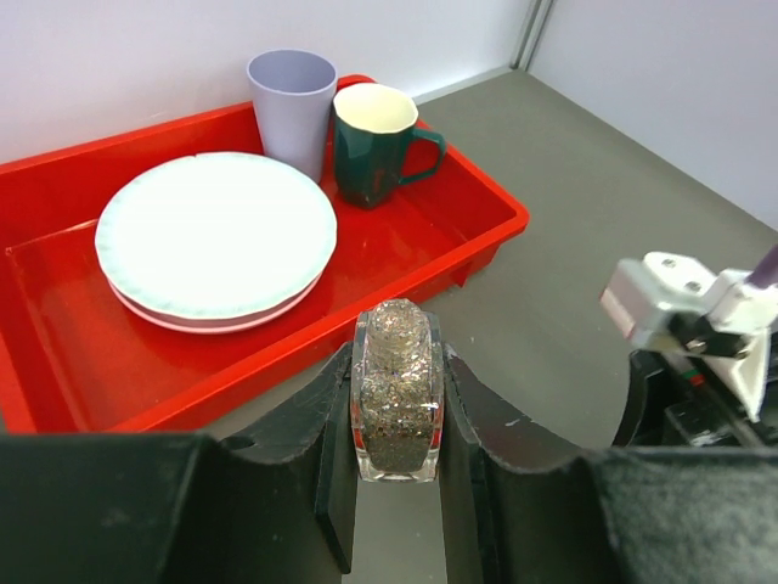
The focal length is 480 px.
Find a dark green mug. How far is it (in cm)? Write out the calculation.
Pixel: (377, 116)
Opposite edges: (348, 87), (402, 184)
Apparent size = √((402 - 348)² + (184 - 87)²) = 111 px
True size ≈ 11.3 cm
Distance from the camera = focal length · true size / apparent size = 480 · 11.3 / 111 = 48.9 cm
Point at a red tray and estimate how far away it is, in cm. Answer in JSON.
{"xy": [85, 365], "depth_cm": 38.2}
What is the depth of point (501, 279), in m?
0.511
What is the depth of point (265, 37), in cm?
51.4
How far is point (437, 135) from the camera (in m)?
0.477
